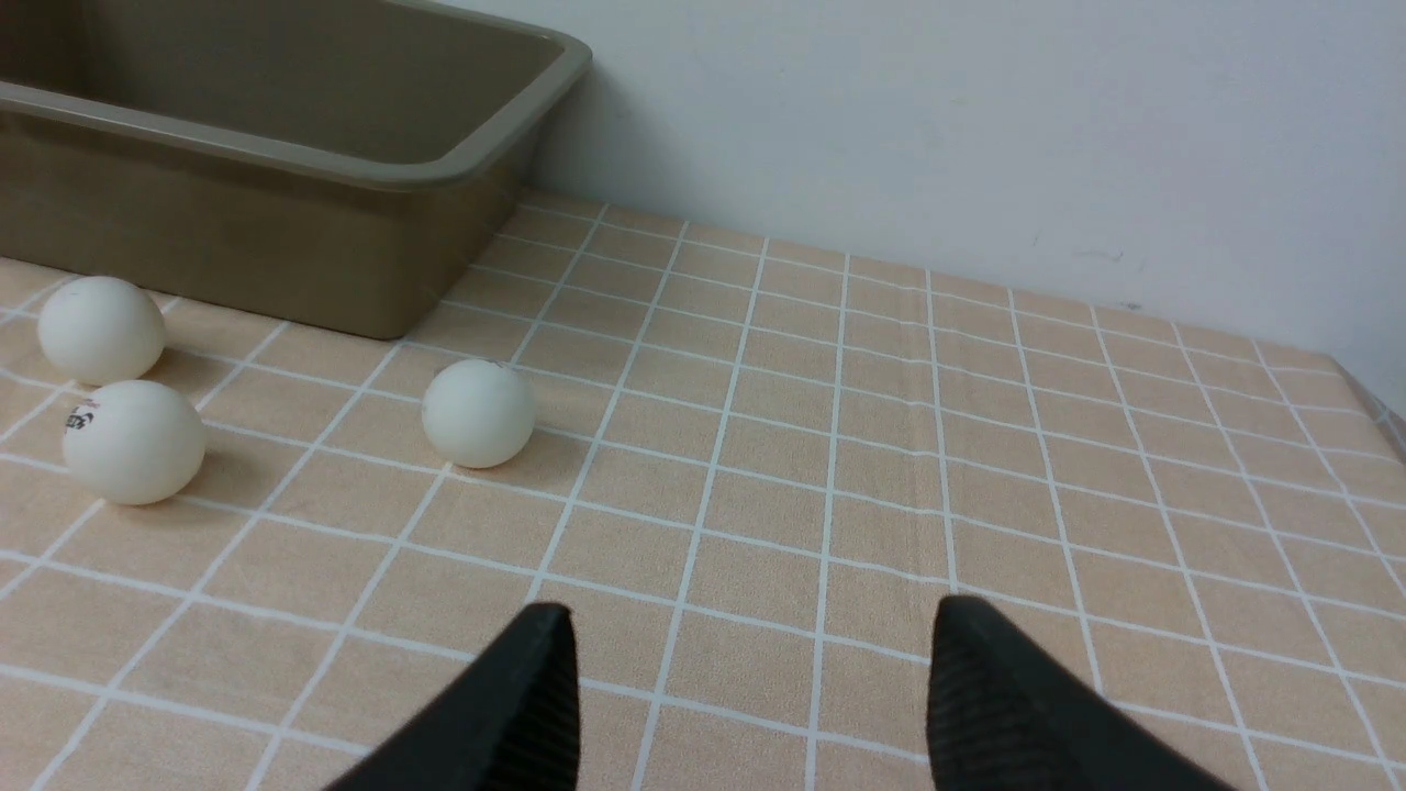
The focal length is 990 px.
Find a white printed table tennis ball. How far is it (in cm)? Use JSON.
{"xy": [134, 430], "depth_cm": 30.6}
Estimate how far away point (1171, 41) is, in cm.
50.4
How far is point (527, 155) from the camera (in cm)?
52.7
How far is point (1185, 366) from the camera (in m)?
0.545
